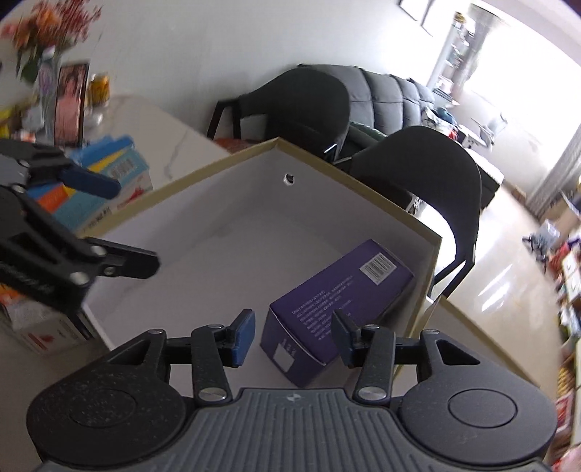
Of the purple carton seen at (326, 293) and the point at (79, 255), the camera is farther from the purple carton seen at (326, 293).
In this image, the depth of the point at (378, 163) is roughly 0.84 metres.
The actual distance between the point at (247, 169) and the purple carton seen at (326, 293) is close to 0.19 metres.
